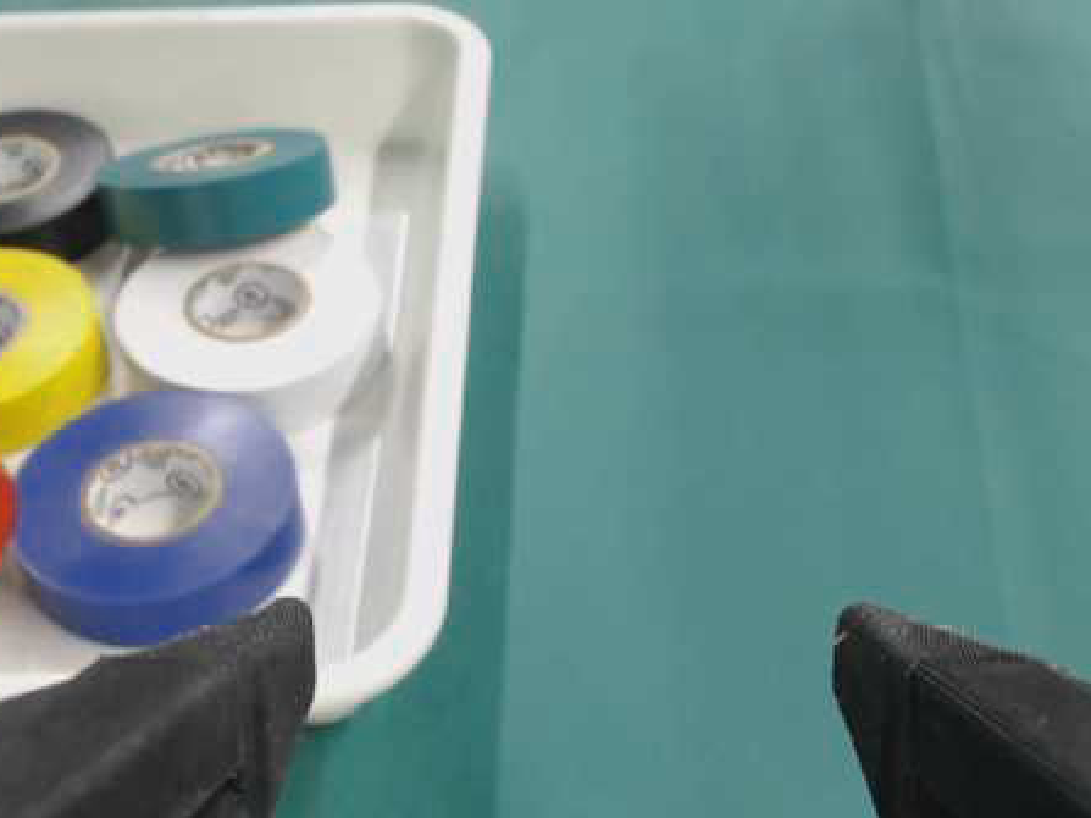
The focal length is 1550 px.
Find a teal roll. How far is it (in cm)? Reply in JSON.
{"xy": [225, 189], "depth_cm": 45.6}
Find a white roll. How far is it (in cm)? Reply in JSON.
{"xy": [269, 323], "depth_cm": 46.0}
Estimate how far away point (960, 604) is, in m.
0.403
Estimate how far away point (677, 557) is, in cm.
41.7
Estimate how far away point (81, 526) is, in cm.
40.2
